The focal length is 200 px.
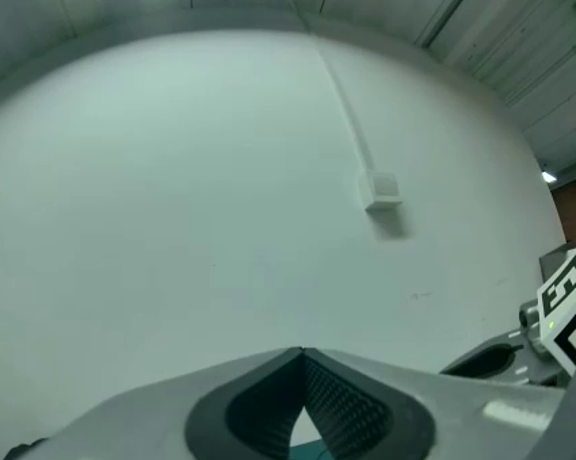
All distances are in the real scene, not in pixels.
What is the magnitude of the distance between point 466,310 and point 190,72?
1.069 metres

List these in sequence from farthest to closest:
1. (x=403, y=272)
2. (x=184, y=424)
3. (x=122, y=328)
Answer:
(x=403, y=272), (x=122, y=328), (x=184, y=424)

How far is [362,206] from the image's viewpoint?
0.460 meters

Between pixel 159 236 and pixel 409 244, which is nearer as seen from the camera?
pixel 159 236

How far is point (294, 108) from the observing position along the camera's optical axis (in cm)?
52.7

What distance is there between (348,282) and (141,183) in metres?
0.489

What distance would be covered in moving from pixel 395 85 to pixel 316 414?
3.282ft

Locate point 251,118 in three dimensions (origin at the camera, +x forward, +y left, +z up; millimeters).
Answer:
(492, 94, 285)

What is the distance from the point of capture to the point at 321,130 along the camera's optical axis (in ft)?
1.689

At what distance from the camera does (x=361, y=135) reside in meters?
0.534

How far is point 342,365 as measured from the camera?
0.075 meters

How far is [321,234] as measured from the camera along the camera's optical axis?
0.421m

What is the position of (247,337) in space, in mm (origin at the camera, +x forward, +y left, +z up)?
(335, 75, -192)

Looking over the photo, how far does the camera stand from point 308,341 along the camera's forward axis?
1.141ft

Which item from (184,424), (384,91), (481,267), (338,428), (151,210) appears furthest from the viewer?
(384,91)

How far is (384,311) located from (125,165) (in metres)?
0.664

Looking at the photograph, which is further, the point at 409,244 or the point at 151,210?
the point at 409,244

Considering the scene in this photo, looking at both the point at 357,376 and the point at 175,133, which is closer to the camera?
the point at 357,376

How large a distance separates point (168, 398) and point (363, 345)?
1.346 ft

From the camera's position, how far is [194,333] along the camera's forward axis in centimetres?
32.2

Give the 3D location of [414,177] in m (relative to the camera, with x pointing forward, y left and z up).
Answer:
(0.527, -0.360, 0.157)

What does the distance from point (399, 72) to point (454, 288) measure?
3.062 feet

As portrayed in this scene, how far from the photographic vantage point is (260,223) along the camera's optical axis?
1.335 feet
